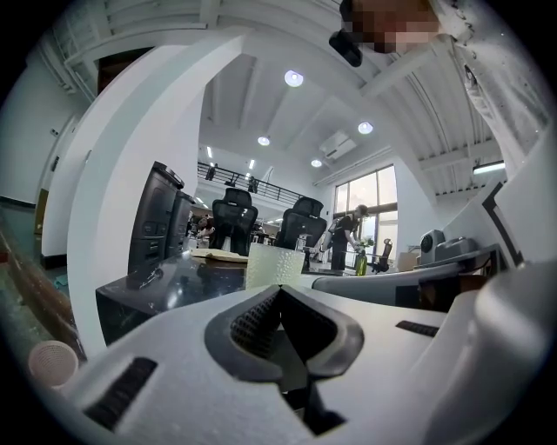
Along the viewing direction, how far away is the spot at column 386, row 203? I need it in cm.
441.9 centimetres
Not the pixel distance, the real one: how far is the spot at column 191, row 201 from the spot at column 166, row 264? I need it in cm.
186.3 centimetres
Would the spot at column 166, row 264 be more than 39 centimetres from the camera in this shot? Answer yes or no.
no
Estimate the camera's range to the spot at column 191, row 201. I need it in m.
1.721 metres
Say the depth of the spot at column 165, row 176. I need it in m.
0.797 metres
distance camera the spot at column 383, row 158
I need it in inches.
176.1 inches
